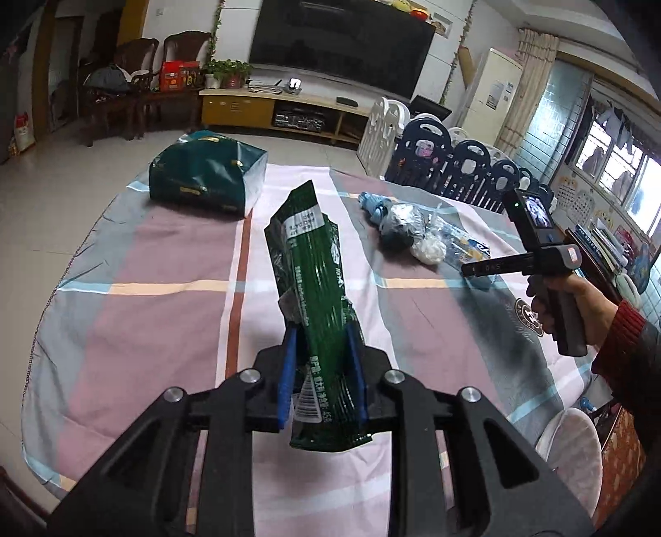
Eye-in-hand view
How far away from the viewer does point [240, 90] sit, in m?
1.67
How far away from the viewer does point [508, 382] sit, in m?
0.21
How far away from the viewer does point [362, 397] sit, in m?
0.07
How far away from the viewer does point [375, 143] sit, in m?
1.67
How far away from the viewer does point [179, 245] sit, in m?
0.25
